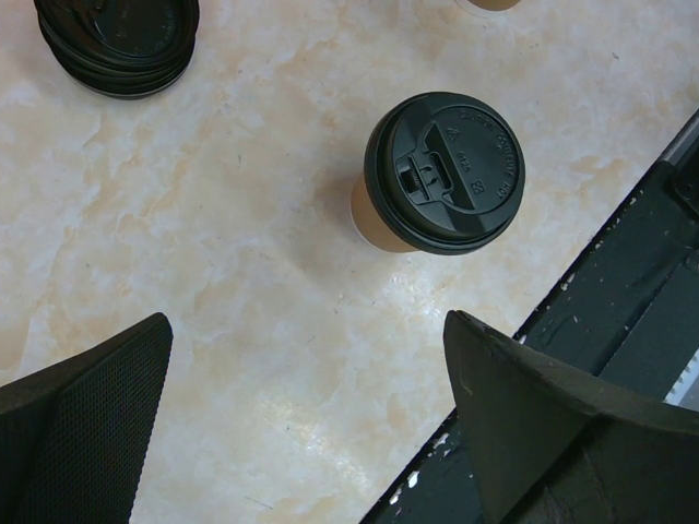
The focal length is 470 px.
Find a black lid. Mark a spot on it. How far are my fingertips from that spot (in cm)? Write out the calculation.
Where the fingertips would meet: pixel (306, 323), depth ≈ 14.9 cm
Black lid: pixel (445, 161), depth ≈ 24.1 cm
Forward = object depth - fingertip depth = 24.1 - 14.9 = 9.2 cm
Right of the fingertips ≈ 7.1 cm
Down from the fingertips ≈ -7.1 cm
Total distance = √(forward² + right² + down²) = √(9.2² + 7.1² + (-7.1)²) = 13.6 cm
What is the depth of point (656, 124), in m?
0.398
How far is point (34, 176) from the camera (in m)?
0.301
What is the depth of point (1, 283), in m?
0.289
